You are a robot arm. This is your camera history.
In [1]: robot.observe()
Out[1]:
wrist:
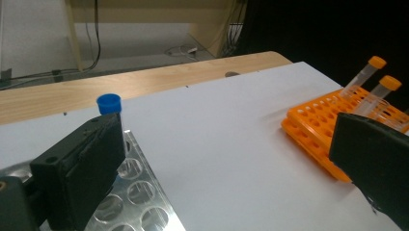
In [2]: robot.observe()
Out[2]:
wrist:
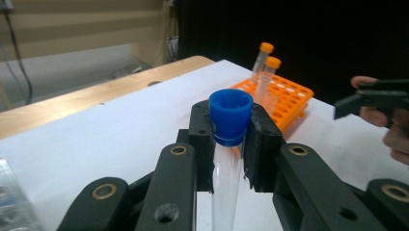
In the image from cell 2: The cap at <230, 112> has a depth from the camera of 3.4 inches.
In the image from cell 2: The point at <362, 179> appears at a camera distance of 12.6 inches.
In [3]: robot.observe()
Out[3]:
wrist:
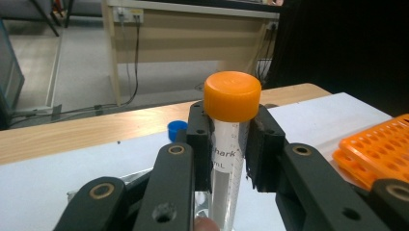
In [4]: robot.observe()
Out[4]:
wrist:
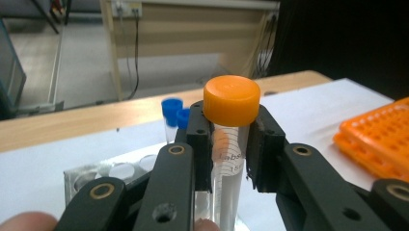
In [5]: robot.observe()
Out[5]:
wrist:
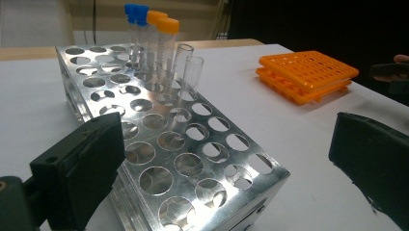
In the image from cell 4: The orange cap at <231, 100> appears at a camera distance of 3.2 inches.
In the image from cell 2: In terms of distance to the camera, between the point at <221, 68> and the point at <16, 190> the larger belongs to the point at <221, 68>.
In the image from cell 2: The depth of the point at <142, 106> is 15.7 inches.
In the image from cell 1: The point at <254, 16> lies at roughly 53.3 inches from the camera.
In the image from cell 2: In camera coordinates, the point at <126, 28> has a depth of 62.2 inches.
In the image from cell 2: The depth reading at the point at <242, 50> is 51.5 inches.
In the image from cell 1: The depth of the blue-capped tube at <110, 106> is 5.8 inches.
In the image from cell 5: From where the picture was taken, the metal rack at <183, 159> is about 5.5 inches away.
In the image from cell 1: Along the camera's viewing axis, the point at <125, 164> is 6.7 inches out.
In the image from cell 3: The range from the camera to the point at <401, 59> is 36.6 inches.
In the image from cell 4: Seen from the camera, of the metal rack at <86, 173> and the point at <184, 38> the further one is the point at <184, 38>.
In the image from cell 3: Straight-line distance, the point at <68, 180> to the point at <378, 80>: 51.2 inches.
